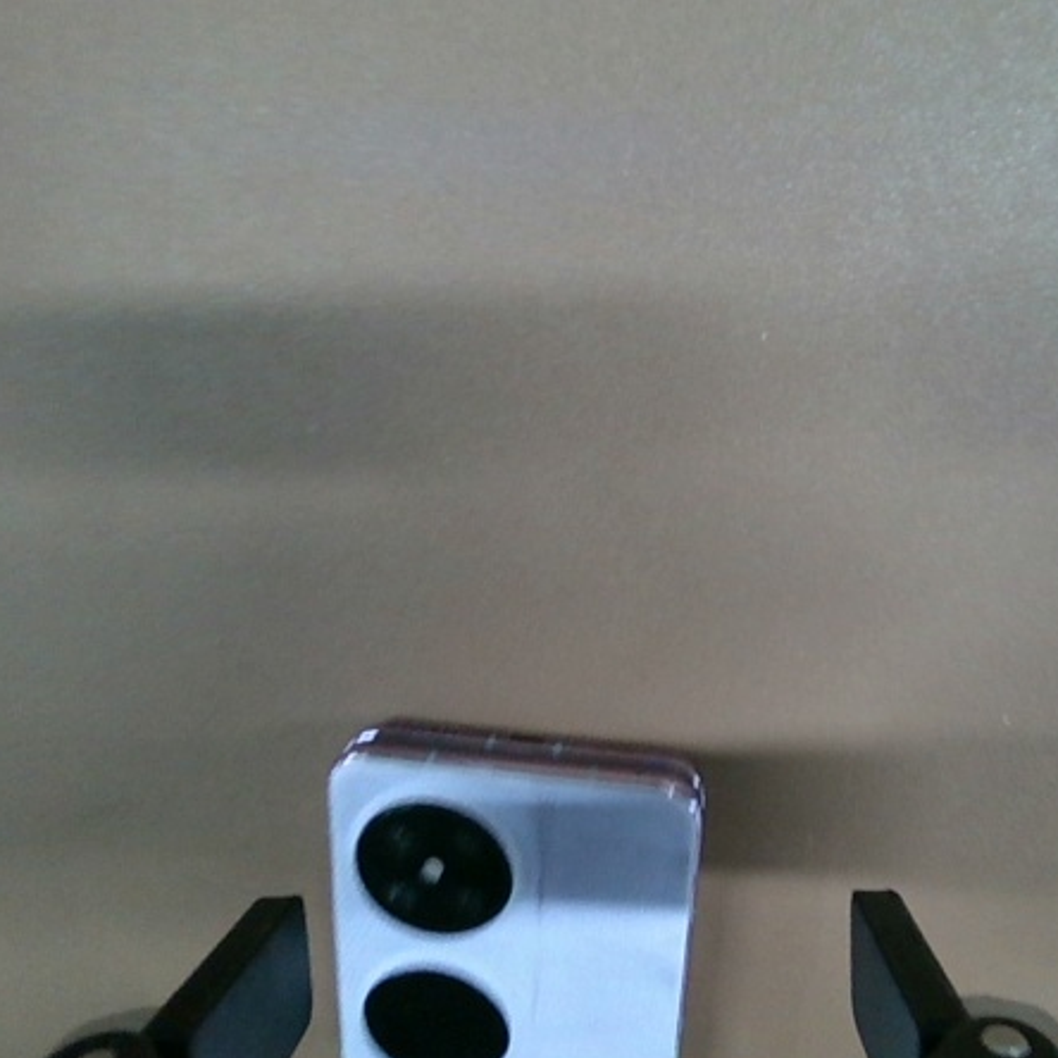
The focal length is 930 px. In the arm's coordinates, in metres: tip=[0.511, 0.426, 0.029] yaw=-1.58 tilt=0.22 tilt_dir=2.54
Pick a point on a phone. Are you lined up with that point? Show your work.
Phone: pixel (518, 868)
Going straight down, the gripper lands at: (594, 861)
Gap right in the image ≈ -0.015 m
Gap up in the image ≈ -0.002 m
Image right, in the arm's axes = (cos(yaw), sin(yaw)) = (cos(-1.58), sin(-1.58)) = (-0.009, -1.000)
Image up, in the arm's axes = (-sin(yaw), cos(yaw)) = (1.000, -0.009)
Move = gap right · image right + gap up · image up = -0.015 · (-0.009, -1.000) + (-0.002) · (1.000, -0.009) = (-0.002, 0.015) m
New position = tip + move = (0.511, 0.426) + (-0.002, 0.015) = (0.509, 0.441) m
Length of the move = √((-0.002)² + 0.015²) = 0.015 m
Lined up (within 0.02 m)? 0.015 < 0.02, so yes
